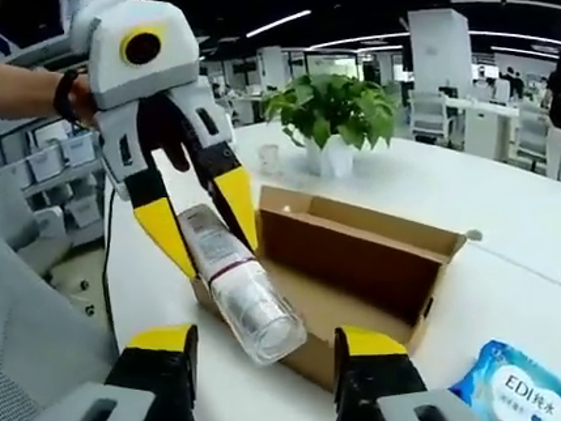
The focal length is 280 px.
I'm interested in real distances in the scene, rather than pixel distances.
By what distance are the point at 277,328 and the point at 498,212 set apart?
2.119ft

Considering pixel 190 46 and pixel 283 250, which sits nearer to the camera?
pixel 190 46

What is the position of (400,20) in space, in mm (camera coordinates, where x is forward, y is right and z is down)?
(4399, 2611, -3944)

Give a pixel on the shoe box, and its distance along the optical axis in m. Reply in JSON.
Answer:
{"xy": [357, 268], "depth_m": 0.357}

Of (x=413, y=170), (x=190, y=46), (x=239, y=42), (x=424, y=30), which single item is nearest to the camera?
(x=190, y=46)

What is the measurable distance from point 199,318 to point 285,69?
628.6cm

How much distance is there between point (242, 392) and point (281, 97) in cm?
69.1

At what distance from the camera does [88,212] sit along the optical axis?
204.6 cm

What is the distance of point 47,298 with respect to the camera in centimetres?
24.3

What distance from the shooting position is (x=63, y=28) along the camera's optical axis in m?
1.356

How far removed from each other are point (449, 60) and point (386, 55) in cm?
149.7

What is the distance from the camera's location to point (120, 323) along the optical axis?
1.104 feet

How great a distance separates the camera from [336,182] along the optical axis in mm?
750

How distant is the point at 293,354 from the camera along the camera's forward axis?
25.6cm

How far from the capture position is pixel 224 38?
16.887 feet

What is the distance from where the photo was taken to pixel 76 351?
0.234 m

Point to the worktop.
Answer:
[540,255]

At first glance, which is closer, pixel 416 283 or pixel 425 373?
pixel 425 373

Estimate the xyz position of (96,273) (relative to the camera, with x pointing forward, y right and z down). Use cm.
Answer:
(163.1, -131.4, 47.5)
